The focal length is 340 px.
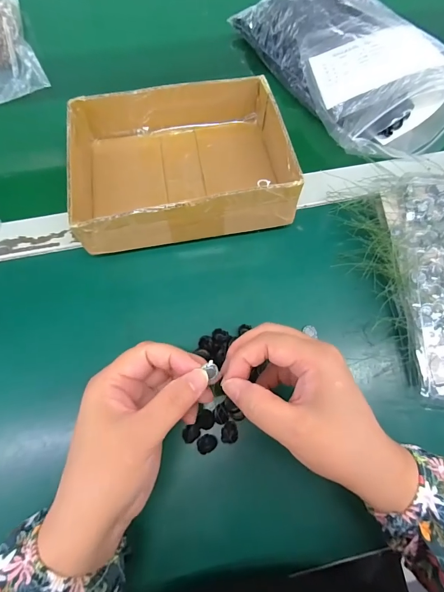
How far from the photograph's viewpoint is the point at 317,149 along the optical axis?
0.413 metres

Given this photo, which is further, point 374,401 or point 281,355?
point 374,401

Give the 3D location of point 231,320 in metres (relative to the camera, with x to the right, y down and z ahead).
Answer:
(0.010, 0.023, 0.329)

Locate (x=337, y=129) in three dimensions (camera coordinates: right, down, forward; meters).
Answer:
(0.131, -0.189, 0.365)

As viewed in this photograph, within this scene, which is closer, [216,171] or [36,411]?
[36,411]

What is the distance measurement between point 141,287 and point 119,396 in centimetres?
14.1

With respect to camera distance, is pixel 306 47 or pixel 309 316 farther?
pixel 306 47

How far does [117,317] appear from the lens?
33.3 cm

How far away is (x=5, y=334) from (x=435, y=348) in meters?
0.377

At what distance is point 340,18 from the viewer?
36.0cm

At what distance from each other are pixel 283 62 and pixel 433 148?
0.667ft

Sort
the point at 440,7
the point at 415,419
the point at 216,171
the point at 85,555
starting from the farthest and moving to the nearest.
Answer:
the point at 440,7
the point at 216,171
the point at 415,419
the point at 85,555

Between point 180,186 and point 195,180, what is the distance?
1.8cm

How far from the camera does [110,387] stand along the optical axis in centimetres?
21.7

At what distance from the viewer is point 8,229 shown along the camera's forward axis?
347mm

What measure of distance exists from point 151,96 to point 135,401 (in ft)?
0.985

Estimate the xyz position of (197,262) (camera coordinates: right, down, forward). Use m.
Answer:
(-0.024, -0.034, 0.339)

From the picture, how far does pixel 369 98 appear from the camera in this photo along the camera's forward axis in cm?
34.6

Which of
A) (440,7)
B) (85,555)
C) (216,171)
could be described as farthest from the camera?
(440,7)

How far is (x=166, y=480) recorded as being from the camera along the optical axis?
1.001ft

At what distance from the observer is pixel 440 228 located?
31.1 cm

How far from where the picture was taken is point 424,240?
0.311 metres

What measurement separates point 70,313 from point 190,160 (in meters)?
0.204
